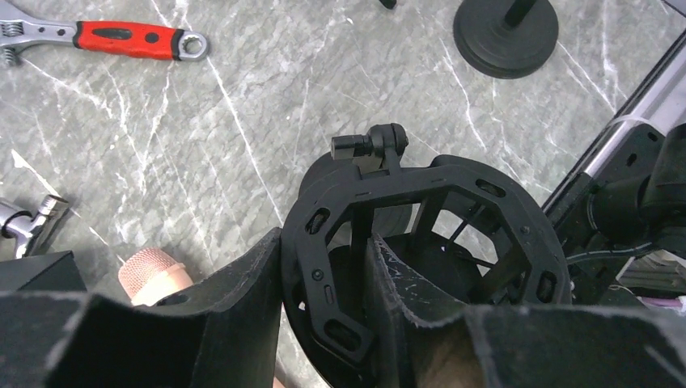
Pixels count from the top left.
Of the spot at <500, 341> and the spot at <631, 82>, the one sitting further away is the spot at <631, 82>.
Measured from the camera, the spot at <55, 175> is 0.343 m away.
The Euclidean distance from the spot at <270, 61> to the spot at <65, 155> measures 0.227 m.
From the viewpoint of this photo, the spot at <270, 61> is 0.368 m away.
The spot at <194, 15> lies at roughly 0.376 m from the camera.
